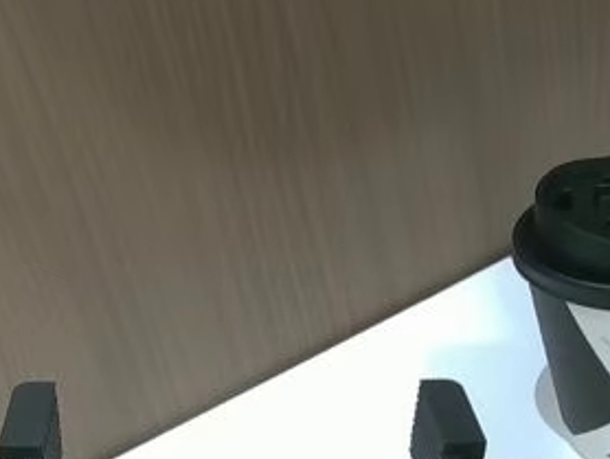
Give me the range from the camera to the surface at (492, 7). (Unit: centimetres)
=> About 46.7 cm
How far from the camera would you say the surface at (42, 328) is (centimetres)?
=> About 38.5 cm
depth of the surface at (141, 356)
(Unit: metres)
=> About 0.416 m
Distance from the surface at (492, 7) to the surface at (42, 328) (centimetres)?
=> About 28.3 cm
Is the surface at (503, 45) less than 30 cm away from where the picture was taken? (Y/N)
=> N
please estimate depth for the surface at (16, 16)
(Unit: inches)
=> About 13.4 in
